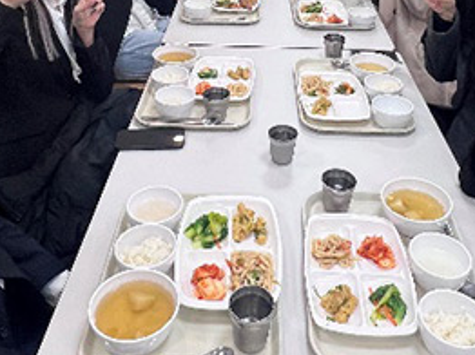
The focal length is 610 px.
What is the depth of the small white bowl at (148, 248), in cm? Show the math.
Opposite edges: (112, 248), (175, 248)
Physical span ≈ 12.8 cm
Span in pixels = 175 − 112 = 63 px
Depth = focal length × physical span ÷ span in pixels = 610 × 12.8 ÷ 63 = 123.9 cm
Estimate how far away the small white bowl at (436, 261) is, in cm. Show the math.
Opposite edges: (409, 260), (472, 260)
Physical span ≈ 12.5 cm
Span in pixels = 472 − 409 = 63 px
Depth = focal length × physical span ÷ span in pixels = 610 × 12.5 ÷ 63 = 121.0 cm
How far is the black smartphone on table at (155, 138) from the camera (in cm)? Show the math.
Opposite edges: (117, 139), (185, 139)
Physical span ≈ 18.2 cm
Span in pixels = 185 − 117 = 68 px
Depth = focal length × physical span ÷ span in pixels = 610 × 18.2 ÷ 68 = 163.3 cm
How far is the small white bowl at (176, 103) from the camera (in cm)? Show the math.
Opposite edges: (154, 101), (194, 101)
Physical span ≈ 11.5 cm
Span in pixels = 194 − 154 = 40 px
Depth = focal length × physical span ÷ span in pixels = 610 × 11.5 ÷ 40 = 175.4 cm
